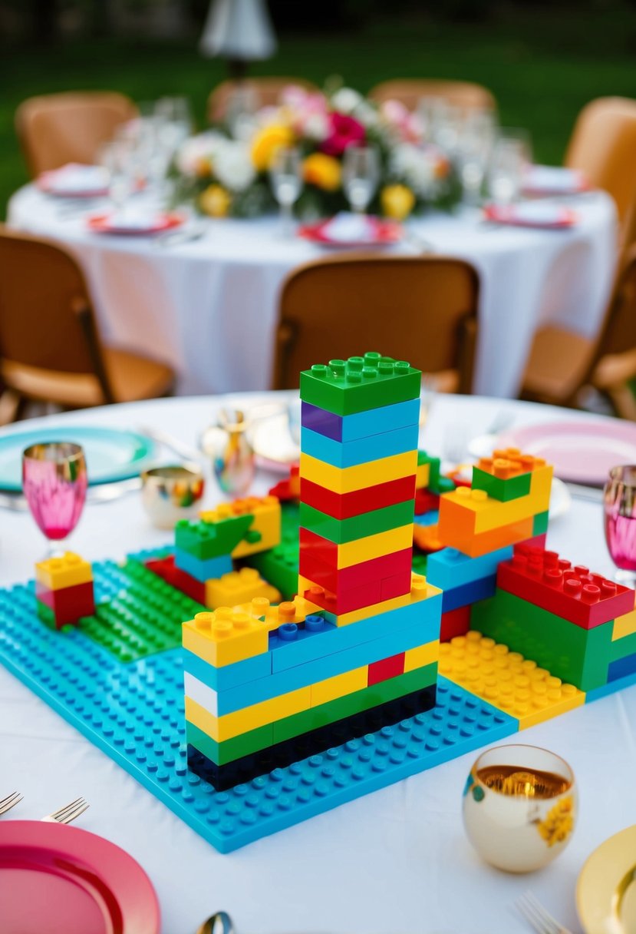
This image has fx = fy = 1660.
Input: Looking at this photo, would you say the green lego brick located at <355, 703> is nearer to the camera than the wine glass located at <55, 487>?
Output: yes
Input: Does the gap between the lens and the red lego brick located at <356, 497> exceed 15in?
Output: yes
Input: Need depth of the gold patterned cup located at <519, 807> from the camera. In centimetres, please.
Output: About 85.9cm from the camera.
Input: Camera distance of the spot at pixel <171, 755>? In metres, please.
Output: Depth: 0.955m.
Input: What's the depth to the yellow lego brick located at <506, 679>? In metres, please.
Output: I'd say 1.040m.
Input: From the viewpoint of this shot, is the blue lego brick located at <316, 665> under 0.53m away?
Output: no
